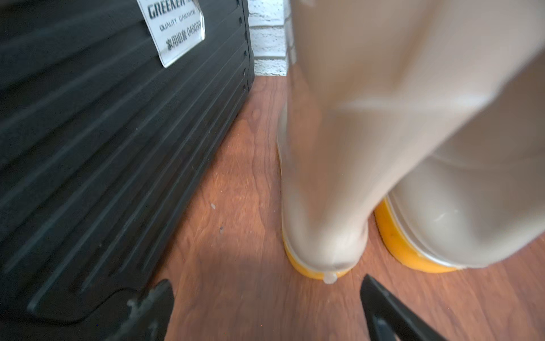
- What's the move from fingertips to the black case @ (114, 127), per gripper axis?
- left 0.082 m, up 0.064 m, forward 0.040 m
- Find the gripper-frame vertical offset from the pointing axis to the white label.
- up 0.119 m
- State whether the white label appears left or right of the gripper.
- left
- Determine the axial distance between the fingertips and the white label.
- 0.101 m
